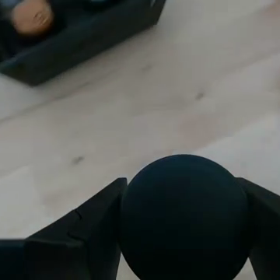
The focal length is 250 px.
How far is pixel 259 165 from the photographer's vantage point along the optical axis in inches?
7.54

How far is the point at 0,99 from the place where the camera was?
22.6cm

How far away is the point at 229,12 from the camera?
232 mm

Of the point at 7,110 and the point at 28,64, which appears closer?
the point at 28,64

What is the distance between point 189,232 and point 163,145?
0.125 m

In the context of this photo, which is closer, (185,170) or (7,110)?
(185,170)

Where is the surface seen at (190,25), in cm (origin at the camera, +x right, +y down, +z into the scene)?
(4.7, -10.6, 23.1)

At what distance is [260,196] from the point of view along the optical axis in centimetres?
8.3

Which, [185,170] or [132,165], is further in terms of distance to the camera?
[132,165]

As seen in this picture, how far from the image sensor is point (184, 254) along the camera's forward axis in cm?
7.8

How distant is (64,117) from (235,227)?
0.173 meters

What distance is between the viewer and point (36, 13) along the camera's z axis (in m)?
0.218

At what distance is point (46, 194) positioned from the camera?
200mm

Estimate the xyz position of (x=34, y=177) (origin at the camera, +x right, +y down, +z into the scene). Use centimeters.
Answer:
(-8.3, 3.0, 20.4)

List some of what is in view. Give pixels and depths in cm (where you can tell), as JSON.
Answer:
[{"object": "black mesh tray", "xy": [60, 39]}, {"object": "dark round cap", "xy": [183, 215], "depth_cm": 8.1}]

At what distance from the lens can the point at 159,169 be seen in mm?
88

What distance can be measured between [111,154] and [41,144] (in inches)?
2.31

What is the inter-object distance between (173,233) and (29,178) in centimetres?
15.9
